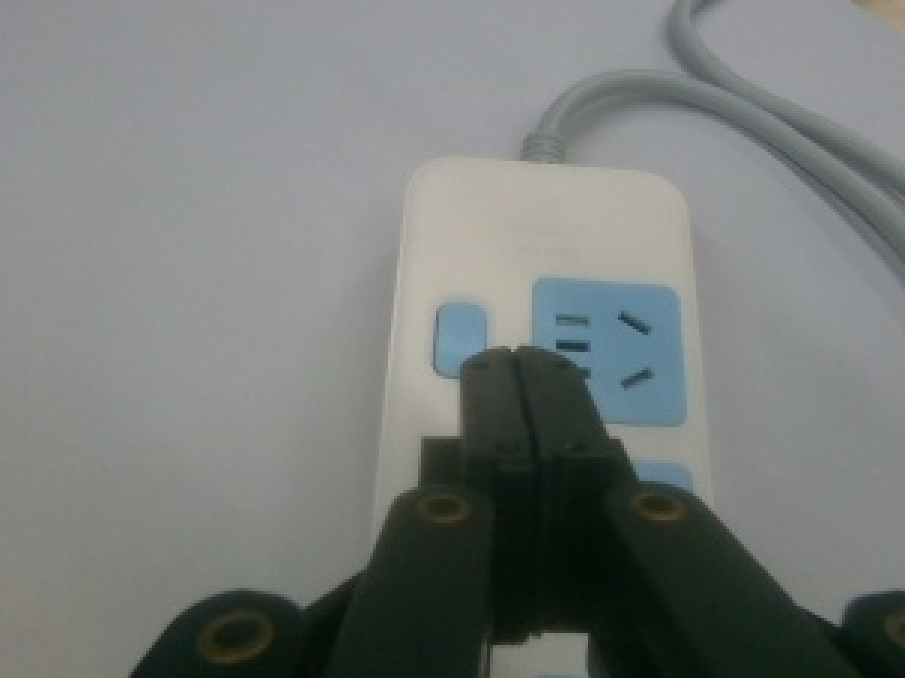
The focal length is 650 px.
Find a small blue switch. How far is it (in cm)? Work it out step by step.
Location: (458, 339)
Opposite edges: (434, 340), (485, 340)
Size in the image = 485 − 434 = 51 px
True size ≈ 1.1 cm
Distance from the camera = focal length × true size ÷ size in the image = 650 × 1.1 ÷ 51 = 14.0 cm
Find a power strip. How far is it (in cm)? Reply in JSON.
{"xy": [542, 300], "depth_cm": 15.1}
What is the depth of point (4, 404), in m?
0.165
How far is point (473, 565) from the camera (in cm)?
6.3
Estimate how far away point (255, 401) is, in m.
0.169
